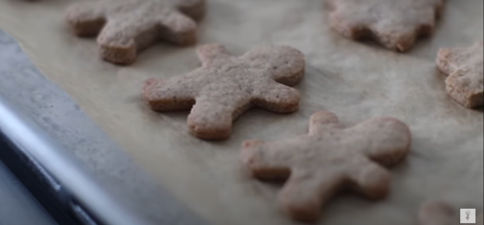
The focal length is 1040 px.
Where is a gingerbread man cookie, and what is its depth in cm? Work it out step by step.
Pixel: (329, 162)
Edge pixels: (254, 176), (409, 144)
Apparent size = √((409 − 254)² + (176 − 144)²) = 158 px
True size ≈ 7.5 cm
Depth = focal length × true size ÷ apparent size = 1040 × 7.5 ÷ 158 = 49.4 cm
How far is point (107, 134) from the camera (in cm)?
51.6
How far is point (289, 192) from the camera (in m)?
0.47
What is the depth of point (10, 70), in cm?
56.2
